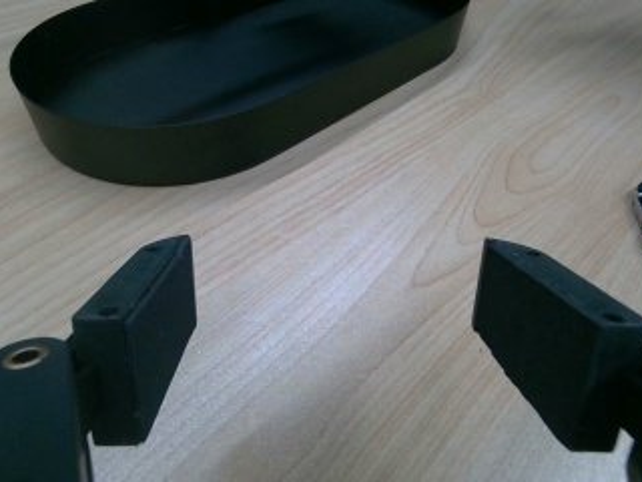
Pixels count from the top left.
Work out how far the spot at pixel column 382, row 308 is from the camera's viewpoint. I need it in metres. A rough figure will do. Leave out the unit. 0.16
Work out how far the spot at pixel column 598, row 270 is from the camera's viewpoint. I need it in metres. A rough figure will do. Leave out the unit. 0.17
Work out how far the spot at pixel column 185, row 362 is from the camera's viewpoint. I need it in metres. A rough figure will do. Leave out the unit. 0.14
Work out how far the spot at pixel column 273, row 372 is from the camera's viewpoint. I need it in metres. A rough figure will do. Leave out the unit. 0.14
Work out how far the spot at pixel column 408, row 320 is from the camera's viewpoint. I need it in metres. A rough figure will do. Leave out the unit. 0.15
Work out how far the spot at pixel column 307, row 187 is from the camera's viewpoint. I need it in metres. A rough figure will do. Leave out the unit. 0.20
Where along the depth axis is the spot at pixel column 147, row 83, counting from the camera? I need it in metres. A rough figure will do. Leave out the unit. 0.24
